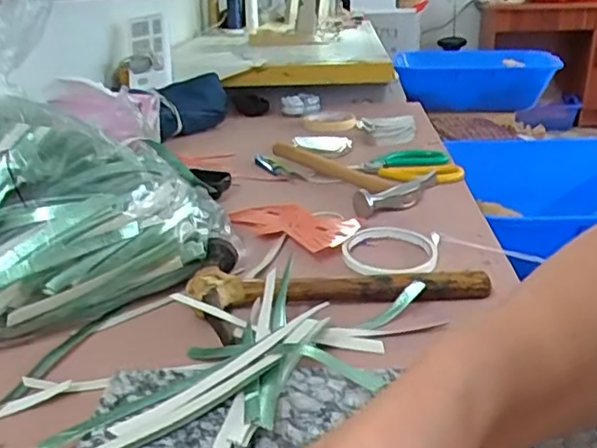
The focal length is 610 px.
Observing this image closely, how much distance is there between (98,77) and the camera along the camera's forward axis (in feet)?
3.87

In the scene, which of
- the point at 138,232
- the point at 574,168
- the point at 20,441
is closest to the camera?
the point at 20,441

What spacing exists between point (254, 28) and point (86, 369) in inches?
57.71

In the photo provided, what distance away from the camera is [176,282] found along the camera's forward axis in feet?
1.67

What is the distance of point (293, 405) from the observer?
35.5cm

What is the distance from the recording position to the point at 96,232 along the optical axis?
17.68 inches

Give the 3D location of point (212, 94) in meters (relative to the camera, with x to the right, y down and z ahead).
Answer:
(-0.146, -0.221, 1.038)

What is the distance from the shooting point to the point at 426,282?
0.49m

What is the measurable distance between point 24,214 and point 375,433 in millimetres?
330

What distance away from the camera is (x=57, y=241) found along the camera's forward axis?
0.43 metres

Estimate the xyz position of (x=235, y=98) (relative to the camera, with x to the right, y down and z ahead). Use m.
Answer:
(-0.127, -0.252, 1.217)

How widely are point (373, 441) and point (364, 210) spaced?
0.47 metres

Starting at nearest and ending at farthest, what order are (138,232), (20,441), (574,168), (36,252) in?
(20,441) → (36,252) → (138,232) → (574,168)

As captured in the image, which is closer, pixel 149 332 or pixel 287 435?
pixel 287 435

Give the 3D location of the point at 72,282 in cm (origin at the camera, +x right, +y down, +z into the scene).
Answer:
(-16.4, 4.3, 43.9)

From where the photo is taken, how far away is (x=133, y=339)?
1.491ft

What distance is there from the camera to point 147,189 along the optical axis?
0.49 metres

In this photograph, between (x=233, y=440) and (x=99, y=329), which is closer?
(x=233, y=440)

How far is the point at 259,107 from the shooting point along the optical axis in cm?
121.1

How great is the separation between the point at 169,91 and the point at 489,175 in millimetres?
793

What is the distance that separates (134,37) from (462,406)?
1117 mm

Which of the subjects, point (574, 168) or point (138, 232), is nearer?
point (138, 232)

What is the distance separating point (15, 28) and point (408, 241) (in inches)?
16.25
